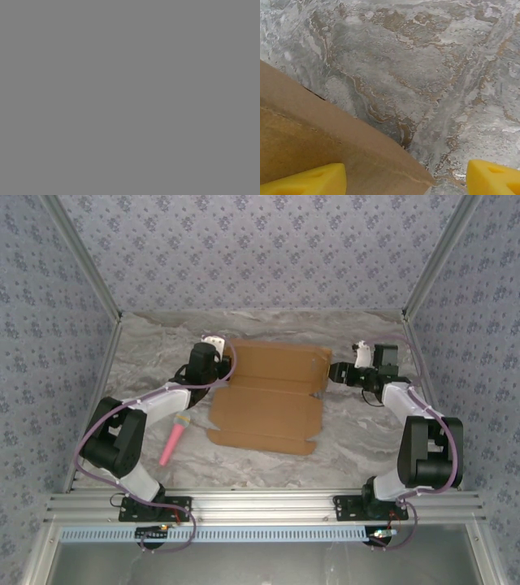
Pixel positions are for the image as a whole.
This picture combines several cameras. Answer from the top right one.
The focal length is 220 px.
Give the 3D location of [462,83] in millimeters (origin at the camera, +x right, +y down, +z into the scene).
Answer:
(71, -14, 206)

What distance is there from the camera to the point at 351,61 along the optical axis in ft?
0.998

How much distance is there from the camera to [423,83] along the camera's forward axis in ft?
0.757

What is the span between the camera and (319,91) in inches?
12.76

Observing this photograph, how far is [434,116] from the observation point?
0.214m

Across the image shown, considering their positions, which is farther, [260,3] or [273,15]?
[260,3]

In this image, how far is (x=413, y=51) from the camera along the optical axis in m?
0.249

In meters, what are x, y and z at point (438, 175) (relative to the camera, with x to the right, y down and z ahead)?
(0.044, 0.071, 0.197)

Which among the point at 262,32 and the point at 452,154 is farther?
the point at 262,32

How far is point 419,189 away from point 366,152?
0.068m

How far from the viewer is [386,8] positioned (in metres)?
0.295

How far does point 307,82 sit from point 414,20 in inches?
7.70

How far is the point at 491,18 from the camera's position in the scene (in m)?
0.207

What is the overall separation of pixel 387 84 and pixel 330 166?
176 mm

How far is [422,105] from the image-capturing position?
224 mm

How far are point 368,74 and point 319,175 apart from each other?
0.674ft

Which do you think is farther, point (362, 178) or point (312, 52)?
point (312, 52)
